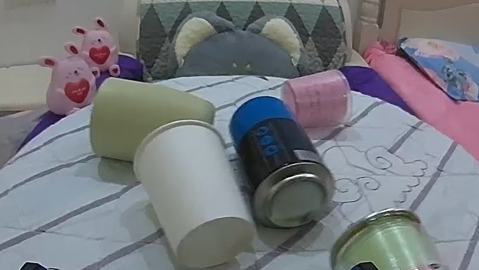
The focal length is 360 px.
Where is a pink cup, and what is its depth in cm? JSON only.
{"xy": [317, 97], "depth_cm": 37.0}
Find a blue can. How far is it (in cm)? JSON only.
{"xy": [277, 157], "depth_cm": 25.1}
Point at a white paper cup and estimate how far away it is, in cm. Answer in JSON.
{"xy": [193, 186], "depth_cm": 22.3}
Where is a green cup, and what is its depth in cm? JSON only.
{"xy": [141, 123], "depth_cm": 30.3}
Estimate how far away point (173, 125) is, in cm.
25.7
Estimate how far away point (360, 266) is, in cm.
10.1
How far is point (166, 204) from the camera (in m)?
0.228
